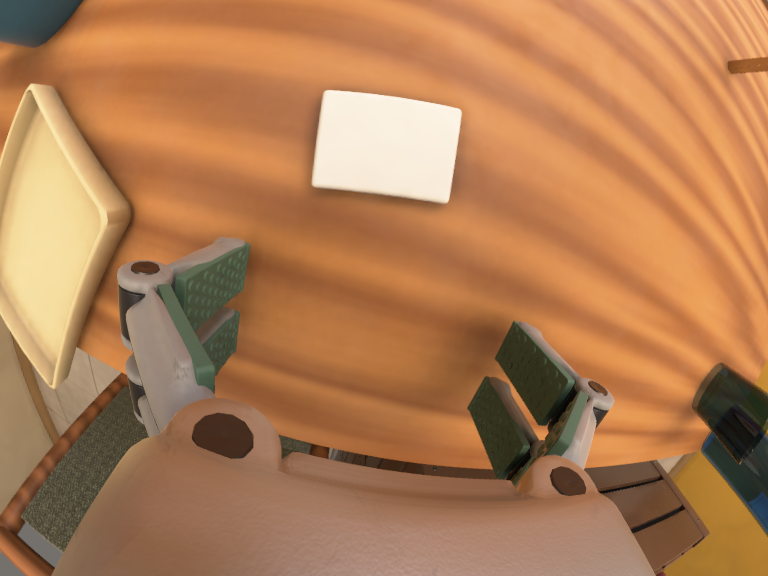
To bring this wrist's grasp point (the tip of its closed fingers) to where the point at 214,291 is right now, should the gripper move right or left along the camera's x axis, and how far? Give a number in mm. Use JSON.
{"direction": "left", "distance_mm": 49}

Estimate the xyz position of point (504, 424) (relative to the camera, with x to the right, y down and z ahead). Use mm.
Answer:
(47, 54, 109)

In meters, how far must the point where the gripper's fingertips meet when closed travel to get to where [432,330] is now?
0.033

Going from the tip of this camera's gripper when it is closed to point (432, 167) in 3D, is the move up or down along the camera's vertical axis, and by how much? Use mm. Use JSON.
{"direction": "up", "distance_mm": 67}

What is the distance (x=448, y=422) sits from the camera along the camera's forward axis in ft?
0.548

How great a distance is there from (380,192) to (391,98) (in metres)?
0.038

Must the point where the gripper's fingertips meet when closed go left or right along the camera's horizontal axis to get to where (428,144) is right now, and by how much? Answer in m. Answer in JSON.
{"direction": "right", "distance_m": 0.022}

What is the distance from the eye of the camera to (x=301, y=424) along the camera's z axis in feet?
0.538

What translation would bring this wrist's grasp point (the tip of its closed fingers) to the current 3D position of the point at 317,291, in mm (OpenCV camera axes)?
(-25, -19, 9)

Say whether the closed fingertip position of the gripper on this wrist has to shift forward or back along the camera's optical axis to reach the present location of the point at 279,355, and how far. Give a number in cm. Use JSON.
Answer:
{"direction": "forward", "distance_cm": 2.0}

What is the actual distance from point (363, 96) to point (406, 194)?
1.67 inches

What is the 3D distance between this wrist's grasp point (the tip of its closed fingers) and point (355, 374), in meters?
0.035

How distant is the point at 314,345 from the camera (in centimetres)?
14.6

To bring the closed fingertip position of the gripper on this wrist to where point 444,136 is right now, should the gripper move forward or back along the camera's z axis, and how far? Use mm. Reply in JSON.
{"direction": "back", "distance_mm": 18}

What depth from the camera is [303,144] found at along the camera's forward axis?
11.5 centimetres

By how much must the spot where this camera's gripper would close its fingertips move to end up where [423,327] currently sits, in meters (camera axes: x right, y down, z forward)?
(0.024, -0.002, 0.017)

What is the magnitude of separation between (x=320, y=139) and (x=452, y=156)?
0.051 m

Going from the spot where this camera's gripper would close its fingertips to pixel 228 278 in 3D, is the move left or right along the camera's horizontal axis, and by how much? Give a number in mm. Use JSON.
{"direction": "left", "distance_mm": 49}

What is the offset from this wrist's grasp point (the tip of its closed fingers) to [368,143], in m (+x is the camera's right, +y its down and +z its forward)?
(-0.001, -0.076, -0.018)

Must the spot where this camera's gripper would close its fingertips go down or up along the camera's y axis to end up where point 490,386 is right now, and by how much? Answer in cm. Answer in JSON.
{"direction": "down", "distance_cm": 2.3}
